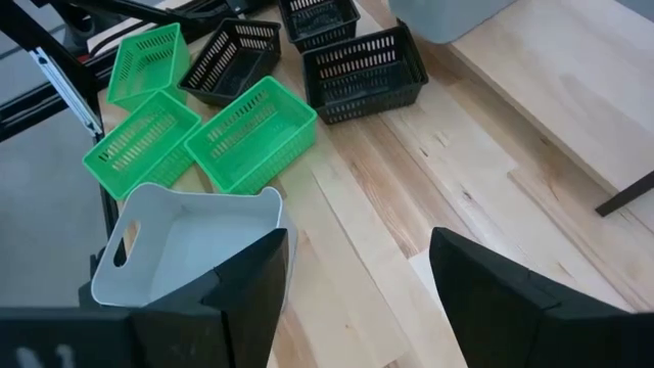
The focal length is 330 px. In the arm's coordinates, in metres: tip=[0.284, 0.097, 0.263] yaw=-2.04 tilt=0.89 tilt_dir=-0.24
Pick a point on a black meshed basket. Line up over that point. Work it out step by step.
Black meshed basket: pixel (366, 77)
Spot straight below the gripper: (411, 326)
Gap right in the image ≈ -0.031 m
Gap up in the image ≈ 0.355 m
Image right, in the arm's axes = (cos(yaw), sin(yaw)) = (cos(-2.04), sin(-2.04)) = (-0.452, -0.892)
Image up, in the arm's axes = (-sin(yaw), cos(yaw)) = (0.892, -0.452)
Move = gap right · image right + gap up · image up = -0.031 · (-0.452, -0.892) + 0.355 · (0.892, -0.452) = (0.331, -0.133) m
New position = tip + move = (0.284, 0.097) + (0.331, -0.133) = (0.615, -0.036) m
Distance to move = √(0.331² + (-0.133)²) = 0.357 m
Lined up before moving (within 0.02 m)? 0.357 ≥ 0.02, so no
